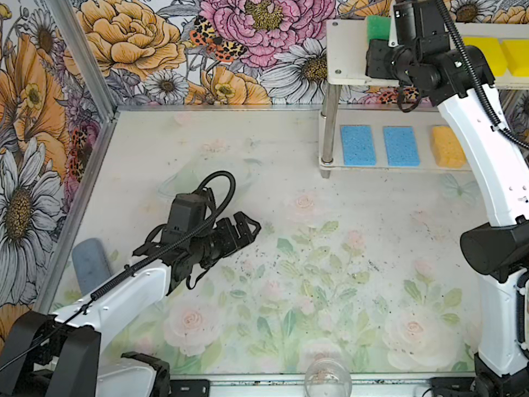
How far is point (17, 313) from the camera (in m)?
0.86
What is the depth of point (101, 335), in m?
0.45
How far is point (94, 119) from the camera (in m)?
1.23
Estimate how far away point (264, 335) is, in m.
0.83
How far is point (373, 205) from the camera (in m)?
1.03
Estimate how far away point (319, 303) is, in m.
0.87
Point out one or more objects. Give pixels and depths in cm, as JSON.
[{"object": "clear glass cup", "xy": [327, 384], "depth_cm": 78.3}, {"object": "grey oval object", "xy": [91, 262], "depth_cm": 90.6}]
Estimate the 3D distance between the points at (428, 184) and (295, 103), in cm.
46.5
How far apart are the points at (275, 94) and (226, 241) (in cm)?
58.3
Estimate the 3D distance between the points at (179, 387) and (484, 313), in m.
0.55
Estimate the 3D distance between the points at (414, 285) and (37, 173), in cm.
87.0
